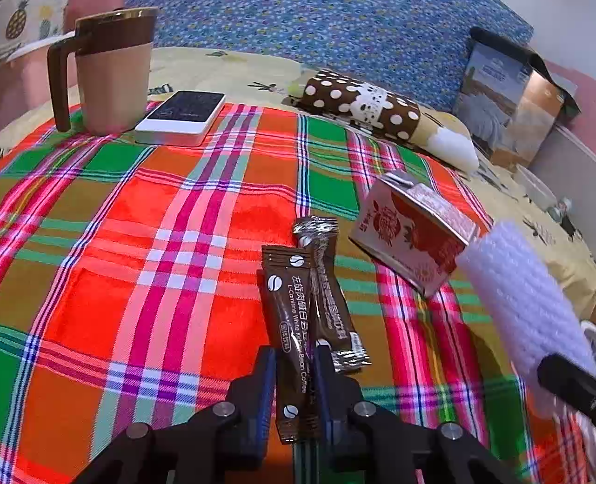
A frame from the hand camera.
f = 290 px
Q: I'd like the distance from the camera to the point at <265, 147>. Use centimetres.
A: ~25.1 centimetres
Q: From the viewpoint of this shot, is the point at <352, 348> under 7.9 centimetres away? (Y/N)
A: N
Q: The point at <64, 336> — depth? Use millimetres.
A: ~95 millimetres
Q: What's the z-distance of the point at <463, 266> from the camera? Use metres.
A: ~0.118 metres
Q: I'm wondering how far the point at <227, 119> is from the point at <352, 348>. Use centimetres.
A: ~26.8 centimetres
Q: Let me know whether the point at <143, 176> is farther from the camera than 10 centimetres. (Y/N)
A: Y
